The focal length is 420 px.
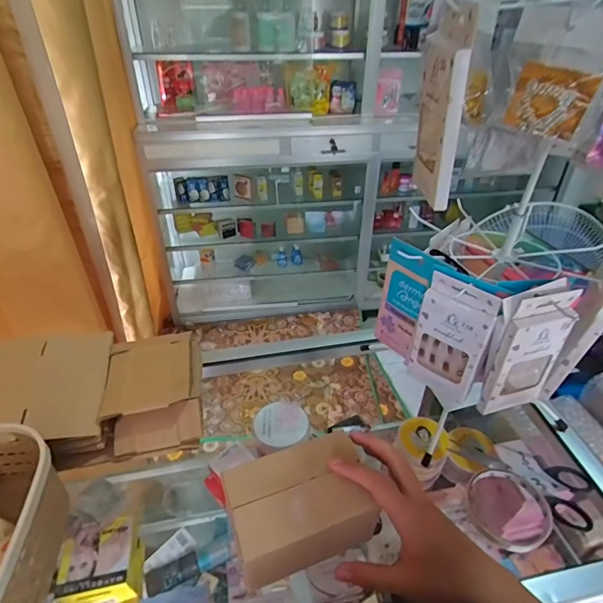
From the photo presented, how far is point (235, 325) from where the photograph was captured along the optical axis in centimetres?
198.6

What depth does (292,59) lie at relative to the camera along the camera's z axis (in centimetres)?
175.9

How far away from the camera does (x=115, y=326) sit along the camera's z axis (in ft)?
3.49

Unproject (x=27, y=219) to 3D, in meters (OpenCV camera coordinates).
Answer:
(-0.465, -0.140, 0.710)

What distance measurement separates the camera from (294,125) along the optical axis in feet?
5.63

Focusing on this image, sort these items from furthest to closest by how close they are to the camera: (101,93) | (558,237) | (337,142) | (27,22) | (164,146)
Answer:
(164,146)
(337,142)
(101,93)
(558,237)
(27,22)

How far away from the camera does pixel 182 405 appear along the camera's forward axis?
0.50 metres

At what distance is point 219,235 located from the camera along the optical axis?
1.91 m

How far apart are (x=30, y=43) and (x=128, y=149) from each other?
27.72 inches

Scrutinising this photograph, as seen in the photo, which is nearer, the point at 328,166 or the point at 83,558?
the point at 83,558

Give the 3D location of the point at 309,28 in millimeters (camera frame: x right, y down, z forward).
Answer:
(32, -1075, 1648)

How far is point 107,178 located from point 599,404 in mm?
1227

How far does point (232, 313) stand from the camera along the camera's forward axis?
6.679 feet

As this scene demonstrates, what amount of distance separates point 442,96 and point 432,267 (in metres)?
0.16

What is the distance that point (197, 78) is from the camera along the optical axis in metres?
1.94

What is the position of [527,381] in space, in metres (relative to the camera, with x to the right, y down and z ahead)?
(0.236, 0.083, 0.436)

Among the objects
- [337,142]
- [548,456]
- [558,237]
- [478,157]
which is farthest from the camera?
[337,142]

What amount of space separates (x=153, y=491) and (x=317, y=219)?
1.30 m

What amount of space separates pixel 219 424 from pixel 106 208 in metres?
0.94

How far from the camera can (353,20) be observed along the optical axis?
5.944 feet

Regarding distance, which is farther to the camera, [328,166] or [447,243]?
[328,166]

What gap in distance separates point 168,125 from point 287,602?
1765 millimetres
